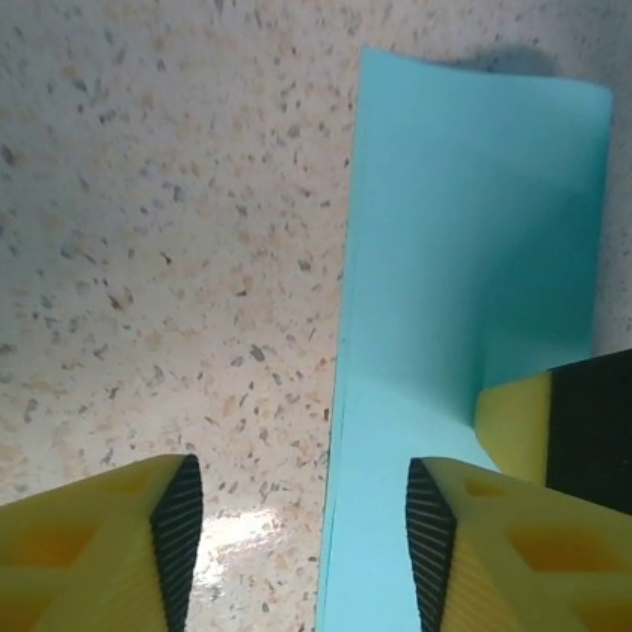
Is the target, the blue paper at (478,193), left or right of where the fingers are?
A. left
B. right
B

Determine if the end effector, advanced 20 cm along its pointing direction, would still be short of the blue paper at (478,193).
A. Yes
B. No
B

